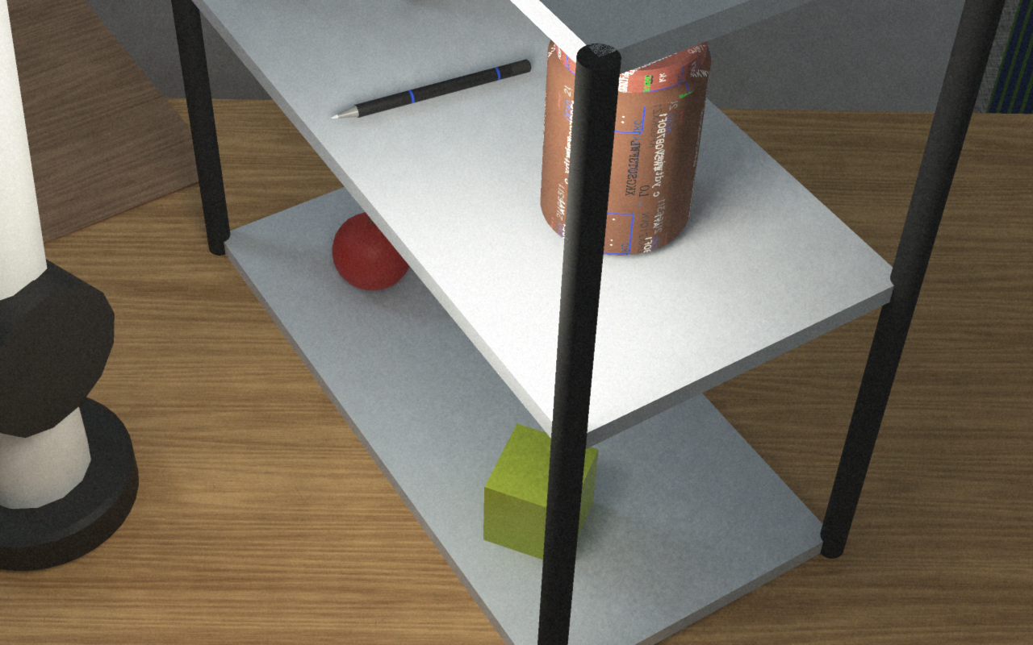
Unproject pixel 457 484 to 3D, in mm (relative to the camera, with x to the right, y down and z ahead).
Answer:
(-41, 114, 1152)

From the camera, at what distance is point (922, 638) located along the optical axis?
109.1 cm

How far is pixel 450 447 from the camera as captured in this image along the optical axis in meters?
1.175

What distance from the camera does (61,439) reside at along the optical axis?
1.078m

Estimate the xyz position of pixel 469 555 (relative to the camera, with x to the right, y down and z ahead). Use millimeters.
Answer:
(-32, 158, 1111)

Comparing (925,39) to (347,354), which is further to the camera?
(925,39)

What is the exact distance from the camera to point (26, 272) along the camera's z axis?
0.973 m

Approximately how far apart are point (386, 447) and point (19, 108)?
38.0cm

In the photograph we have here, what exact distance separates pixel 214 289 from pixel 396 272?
0.153m

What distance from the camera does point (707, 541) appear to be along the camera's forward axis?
112.4cm

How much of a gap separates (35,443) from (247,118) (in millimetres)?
466

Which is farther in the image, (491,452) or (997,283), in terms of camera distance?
(997,283)

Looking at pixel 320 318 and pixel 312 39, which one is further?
pixel 320 318

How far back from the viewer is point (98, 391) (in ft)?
4.002

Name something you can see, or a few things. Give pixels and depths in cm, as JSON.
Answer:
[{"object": "pen", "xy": [436, 89], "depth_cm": 104.4}]

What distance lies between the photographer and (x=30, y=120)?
4.683 ft

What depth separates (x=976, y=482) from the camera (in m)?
1.183

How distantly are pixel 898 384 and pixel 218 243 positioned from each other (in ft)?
1.788
